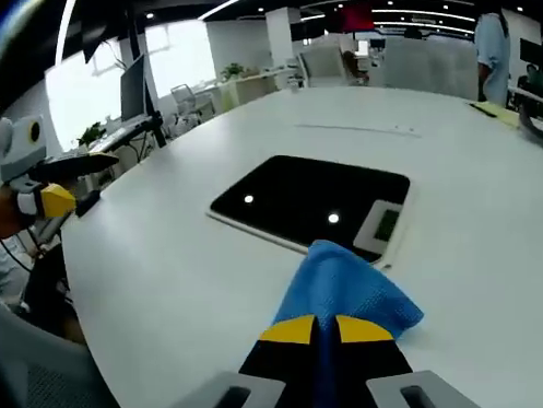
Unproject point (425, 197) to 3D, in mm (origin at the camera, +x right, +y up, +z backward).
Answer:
(180, 9, -228)

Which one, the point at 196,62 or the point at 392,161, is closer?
the point at 392,161

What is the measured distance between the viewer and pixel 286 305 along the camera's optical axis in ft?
0.429

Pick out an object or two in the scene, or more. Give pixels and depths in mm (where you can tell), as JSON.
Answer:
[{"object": "blue cloth", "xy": [346, 294], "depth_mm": 117}, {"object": "counter", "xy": [168, 263], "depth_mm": 245}, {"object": "mirror", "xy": [317, 199]}]

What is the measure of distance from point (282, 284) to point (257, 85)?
13.538 ft

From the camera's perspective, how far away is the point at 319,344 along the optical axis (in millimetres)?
95

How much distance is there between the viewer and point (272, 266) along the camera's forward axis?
0.680 feet

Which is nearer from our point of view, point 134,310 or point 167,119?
point 134,310

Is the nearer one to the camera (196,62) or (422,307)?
(422,307)

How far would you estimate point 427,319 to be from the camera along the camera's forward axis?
4.86 inches

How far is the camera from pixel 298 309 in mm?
123

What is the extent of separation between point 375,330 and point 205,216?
0.261m

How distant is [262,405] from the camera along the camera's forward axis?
0.045m

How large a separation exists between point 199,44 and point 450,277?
19.094 ft

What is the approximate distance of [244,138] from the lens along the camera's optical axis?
0.538 meters

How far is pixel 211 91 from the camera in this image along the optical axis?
388.7 cm

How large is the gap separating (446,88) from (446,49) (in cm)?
18.9

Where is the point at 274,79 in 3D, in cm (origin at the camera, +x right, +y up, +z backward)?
(-2.3, 237.4, -396.0)
